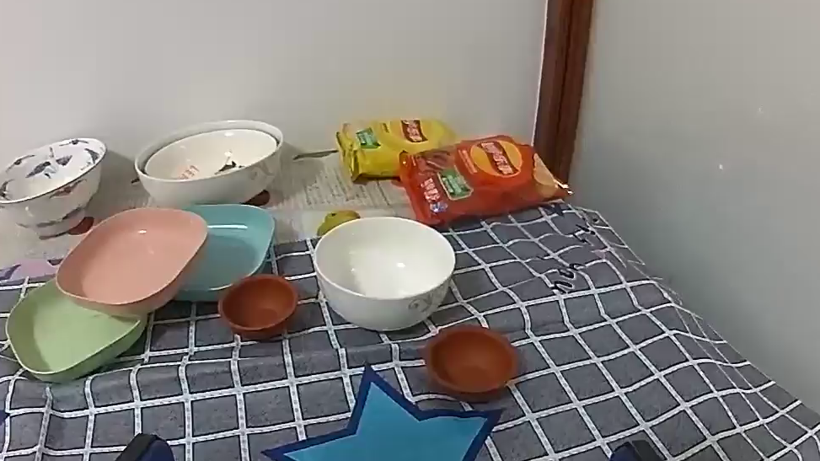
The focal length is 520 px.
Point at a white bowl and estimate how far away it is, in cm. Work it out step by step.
Location: (386, 273)
Endpoints: (318, 274), (452, 274)
Apparent size = 452 - 318 = 134 px
True size ≈ 11.8 cm
Distance = focal length · true size / apparent size = 520 · 11.8 / 134 = 45.8 cm
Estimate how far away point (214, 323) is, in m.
0.464
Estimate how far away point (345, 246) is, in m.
0.486
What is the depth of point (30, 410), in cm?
35.0
